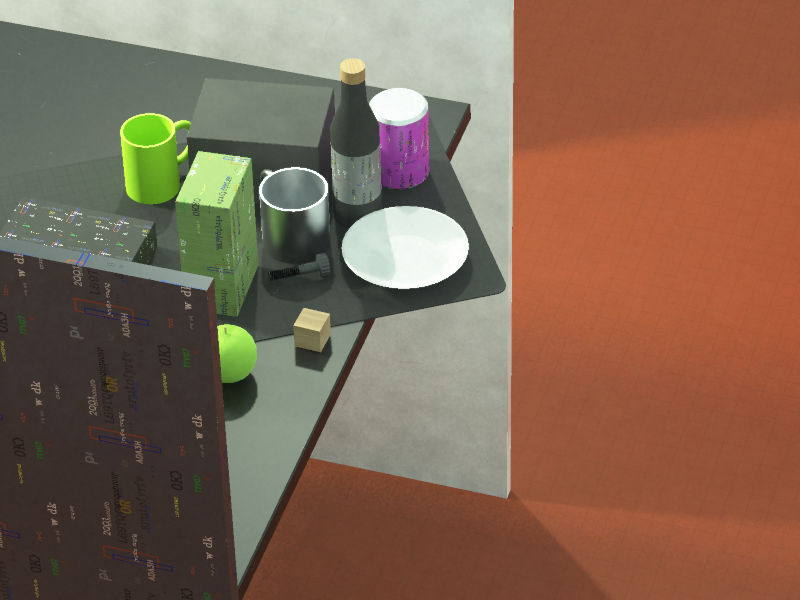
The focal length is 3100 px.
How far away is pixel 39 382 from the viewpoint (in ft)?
10.50

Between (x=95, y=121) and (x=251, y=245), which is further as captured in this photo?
(x=95, y=121)

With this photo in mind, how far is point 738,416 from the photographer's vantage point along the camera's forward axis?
483.0cm

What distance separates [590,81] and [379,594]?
4.212 feet

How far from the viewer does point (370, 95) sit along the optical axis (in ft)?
13.26

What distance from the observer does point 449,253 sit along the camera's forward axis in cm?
378.5

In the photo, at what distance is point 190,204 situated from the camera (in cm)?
361.6

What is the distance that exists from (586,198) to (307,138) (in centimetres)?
148.4

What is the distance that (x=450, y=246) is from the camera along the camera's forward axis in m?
3.79

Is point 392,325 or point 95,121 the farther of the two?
point 392,325

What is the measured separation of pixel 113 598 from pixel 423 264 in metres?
0.64

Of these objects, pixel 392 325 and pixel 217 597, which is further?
pixel 392 325

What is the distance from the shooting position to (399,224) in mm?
3826

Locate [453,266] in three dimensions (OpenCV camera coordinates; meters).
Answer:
(0.065, -0.041, 3.754)

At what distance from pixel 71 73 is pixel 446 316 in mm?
722

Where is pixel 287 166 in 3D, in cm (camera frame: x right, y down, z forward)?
(-13.9, -16.5, 383.0)

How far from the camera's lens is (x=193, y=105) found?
13.234ft
